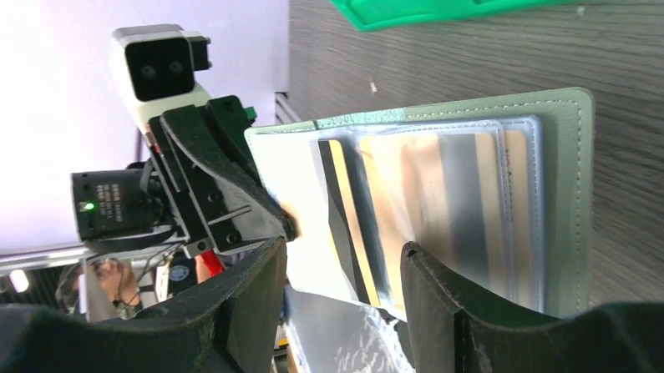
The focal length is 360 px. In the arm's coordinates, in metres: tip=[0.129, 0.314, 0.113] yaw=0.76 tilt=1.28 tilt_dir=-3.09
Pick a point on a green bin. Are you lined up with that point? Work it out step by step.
Green bin: pixel (370, 20)
Going straight down, the gripper lands at: (382, 243)
Gap right in the picture ≈ -0.111 m
Gap up in the picture ≈ 0.124 m
Picture right, in the arm's axes = (cos(yaw), sin(yaw)) = (cos(0.76), sin(0.76)) = (0.725, 0.689)
Picture up, in the arm's axes = (-sin(yaw), cos(yaw)) = (-0.689, 0.725)
Move = gap right × picture right + gap up × picture up = -0.111 × (0.725, 0.689) + 0.124 × (-0.689, 0.725) = (-0.166, 0.013) m
Goal = tip + move = (0.129, 0.314) + (-0.166, 0.013) = (-0.037, 0.327) m
Distance to move = √((-0.166)² + 0.013²) = 0.167 m
Lined up (within 0.02 m)? 0.167 ≥ 0.02, so no
